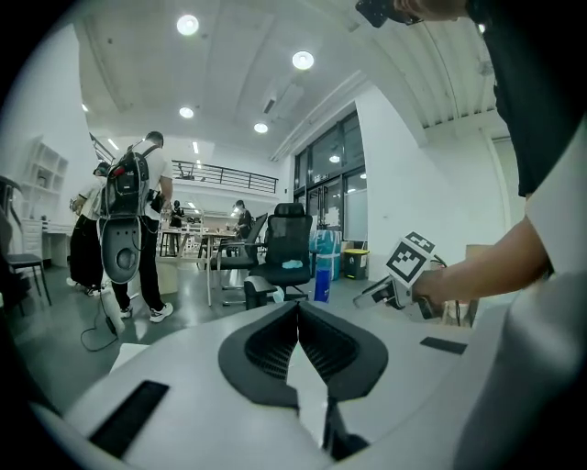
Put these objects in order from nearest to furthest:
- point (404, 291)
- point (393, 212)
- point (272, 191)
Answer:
point (404, 291), point (393, 212), point (272, 191)

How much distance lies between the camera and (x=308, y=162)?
4484 mm

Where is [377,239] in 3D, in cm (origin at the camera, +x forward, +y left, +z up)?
(229.2, -150.4, -8.6)

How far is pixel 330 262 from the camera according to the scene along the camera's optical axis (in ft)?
7.242

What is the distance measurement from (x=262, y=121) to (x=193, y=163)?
2873mm

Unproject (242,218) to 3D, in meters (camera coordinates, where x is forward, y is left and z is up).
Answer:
(2.797, 1.090, 0.346)

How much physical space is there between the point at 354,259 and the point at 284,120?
4.968m

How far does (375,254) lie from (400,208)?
905mm

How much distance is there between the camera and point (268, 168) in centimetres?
552.4

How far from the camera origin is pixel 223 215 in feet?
19.998

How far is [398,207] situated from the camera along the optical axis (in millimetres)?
1976

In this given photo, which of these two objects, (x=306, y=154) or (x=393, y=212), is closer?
(x=393, y=212)

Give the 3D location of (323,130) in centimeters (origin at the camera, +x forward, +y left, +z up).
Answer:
(370.9, -90.5, 326.0)

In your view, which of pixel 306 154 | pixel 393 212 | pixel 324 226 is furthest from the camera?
pixel 306 154

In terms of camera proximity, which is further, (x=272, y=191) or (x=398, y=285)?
(x=272, y=191)

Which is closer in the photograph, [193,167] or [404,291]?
[404,291]

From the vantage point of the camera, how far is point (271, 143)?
201.57 inches

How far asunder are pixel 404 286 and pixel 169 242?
15.933 ft

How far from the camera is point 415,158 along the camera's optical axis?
1.652 m

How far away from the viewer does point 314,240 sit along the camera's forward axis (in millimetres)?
2442

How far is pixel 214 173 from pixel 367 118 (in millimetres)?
5120

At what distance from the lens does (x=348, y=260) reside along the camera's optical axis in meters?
2.367

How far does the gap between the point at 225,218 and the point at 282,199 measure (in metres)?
3.202
